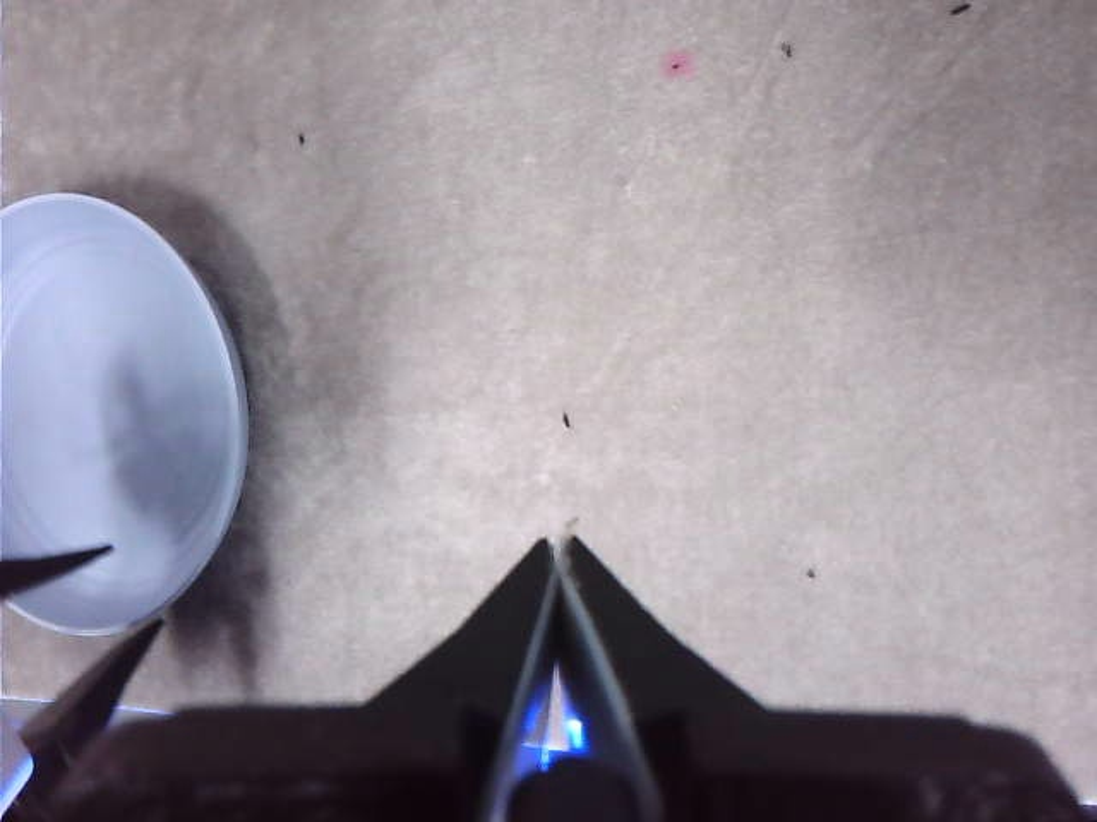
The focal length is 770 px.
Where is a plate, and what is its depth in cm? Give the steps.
Pixel: (124, 401)
Opposite edges: (123, 211), (123, 629)
Apparent size = 629 - 211 = 418 px
Real size ≈ 19.4 cm
Depth = focal length · real size / apparent size = 770 · 19.4 / 418 = 35.7 cm
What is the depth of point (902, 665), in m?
0.268
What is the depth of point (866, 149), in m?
0.261
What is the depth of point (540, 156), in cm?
29.9
